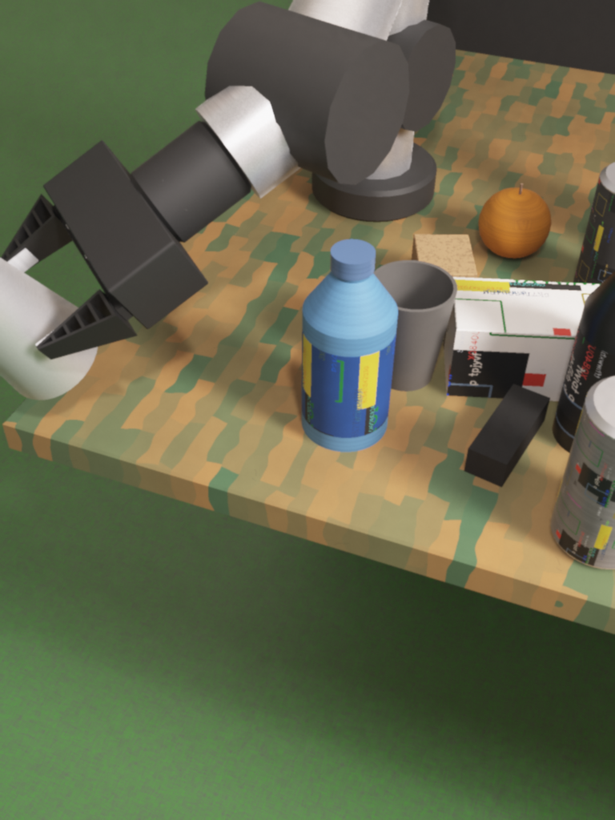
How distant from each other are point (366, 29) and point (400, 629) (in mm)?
1066

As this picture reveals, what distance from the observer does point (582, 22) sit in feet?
3.863

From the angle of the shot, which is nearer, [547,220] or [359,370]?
[359,370]

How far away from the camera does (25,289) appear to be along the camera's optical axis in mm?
634

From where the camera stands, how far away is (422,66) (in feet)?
2.790

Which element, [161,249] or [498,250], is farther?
[498,250]

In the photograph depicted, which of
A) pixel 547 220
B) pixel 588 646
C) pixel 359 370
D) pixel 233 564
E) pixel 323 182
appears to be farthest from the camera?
pixel 233 564

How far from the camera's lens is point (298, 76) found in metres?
0.604

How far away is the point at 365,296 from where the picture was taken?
628mm

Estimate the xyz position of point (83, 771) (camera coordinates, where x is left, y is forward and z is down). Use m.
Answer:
(0.319, 1.336, 0.516)

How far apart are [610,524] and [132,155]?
230.9 cm

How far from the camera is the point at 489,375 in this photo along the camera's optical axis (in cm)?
73.4

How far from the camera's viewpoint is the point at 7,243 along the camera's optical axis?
2.319 metres

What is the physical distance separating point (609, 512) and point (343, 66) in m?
0.326

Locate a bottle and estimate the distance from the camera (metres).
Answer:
(347,352), 0.639 metres

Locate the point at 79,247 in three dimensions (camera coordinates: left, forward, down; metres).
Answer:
(0.161, 0.661, -0.114)

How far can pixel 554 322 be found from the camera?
0.713 m

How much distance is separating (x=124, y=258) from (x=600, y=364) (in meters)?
0.330
